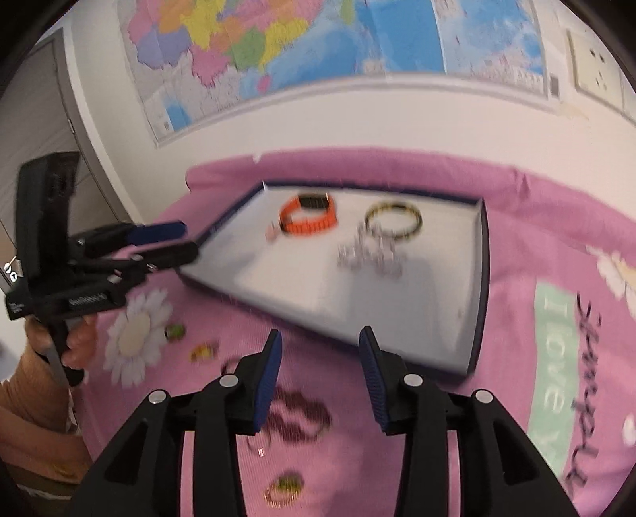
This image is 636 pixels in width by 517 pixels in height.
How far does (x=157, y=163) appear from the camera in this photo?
641mm

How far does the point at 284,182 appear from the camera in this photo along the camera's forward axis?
32.2cm

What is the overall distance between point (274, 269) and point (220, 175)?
1.199 ft

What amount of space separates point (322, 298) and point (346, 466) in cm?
13.2

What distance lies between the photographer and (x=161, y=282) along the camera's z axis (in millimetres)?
282

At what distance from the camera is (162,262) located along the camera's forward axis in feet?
0.464

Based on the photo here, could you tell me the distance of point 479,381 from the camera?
124 mm

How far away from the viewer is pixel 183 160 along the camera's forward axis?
560mm

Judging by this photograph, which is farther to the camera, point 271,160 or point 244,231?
point 271,160

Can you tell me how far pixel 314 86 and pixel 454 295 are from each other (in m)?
0.331

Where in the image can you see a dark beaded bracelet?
(298,418)

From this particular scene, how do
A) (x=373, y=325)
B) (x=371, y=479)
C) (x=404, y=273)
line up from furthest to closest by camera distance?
1. (x=404, y=273)
2. (x=373, y=325)
3. (x=371, y=479)

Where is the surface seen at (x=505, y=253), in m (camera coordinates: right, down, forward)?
(0.179, -0.021, 0.184)

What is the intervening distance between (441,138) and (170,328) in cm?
39.2

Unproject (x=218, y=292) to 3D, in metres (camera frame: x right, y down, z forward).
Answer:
(-0.089, 0.015, 0.202)

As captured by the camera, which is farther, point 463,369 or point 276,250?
point 276,250

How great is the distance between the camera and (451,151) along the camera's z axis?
0.257 m

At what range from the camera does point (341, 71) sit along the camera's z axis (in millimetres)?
244
